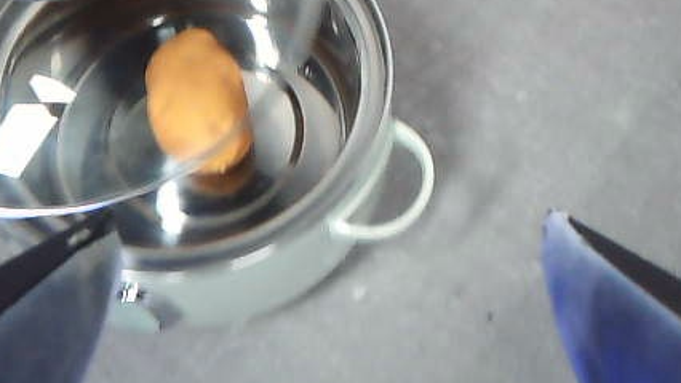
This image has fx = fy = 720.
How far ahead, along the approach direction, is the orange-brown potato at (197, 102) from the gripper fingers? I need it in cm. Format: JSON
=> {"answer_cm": 27.7}
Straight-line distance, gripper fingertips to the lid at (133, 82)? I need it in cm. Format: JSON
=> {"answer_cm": 38.1}
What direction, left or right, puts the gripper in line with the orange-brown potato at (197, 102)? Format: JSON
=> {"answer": "left"}
